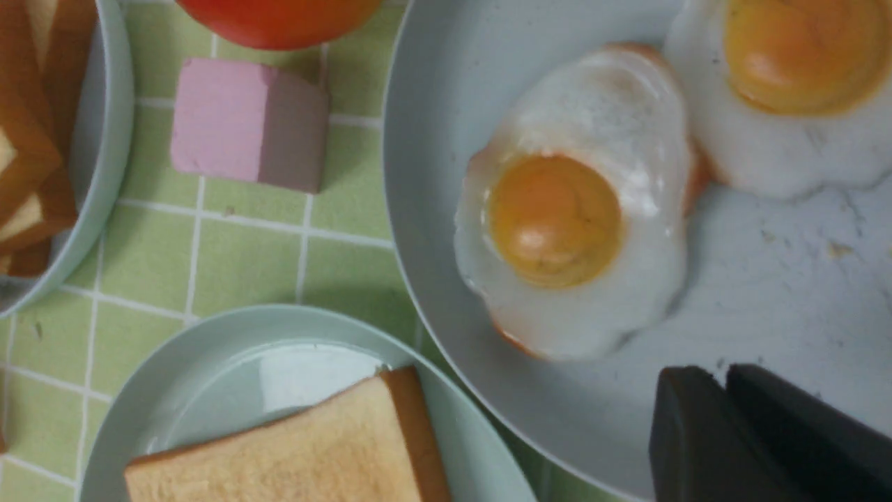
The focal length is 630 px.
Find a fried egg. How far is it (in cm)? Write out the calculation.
Position in the image: (580, 178)
Edges: (549, 358), (606, 46)
Apparent size = sqrt((606 - 549)^2 + (358 - 46)^2) = 317 px
Physical size: about 9.0 cm
Distance = focal length * physical size / apparent size = 630 * 9.0 / 317 = 17.9 cm
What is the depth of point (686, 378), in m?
0.102
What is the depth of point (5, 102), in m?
0.214
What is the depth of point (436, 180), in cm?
20.2
